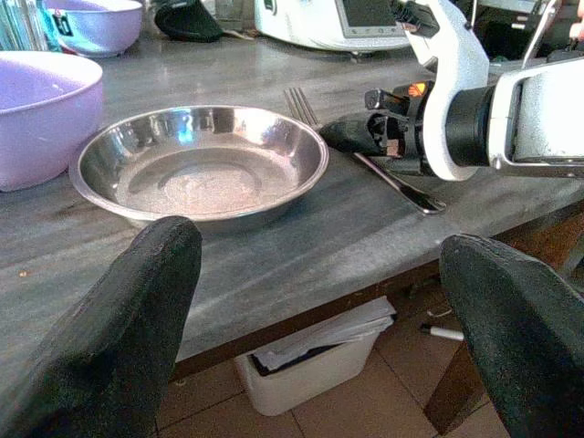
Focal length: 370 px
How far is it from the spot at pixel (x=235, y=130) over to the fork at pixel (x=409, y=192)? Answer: 5.5 inches
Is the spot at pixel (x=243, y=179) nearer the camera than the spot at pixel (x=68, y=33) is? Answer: yes
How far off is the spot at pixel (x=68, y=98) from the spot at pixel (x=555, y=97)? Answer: 10.0 inches
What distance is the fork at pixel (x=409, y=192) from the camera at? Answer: 10.2 inches
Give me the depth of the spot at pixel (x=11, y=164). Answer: 8.2 inches
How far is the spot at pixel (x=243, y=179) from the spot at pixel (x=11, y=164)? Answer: 5.4 inches
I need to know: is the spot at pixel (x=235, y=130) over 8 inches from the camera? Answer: yes
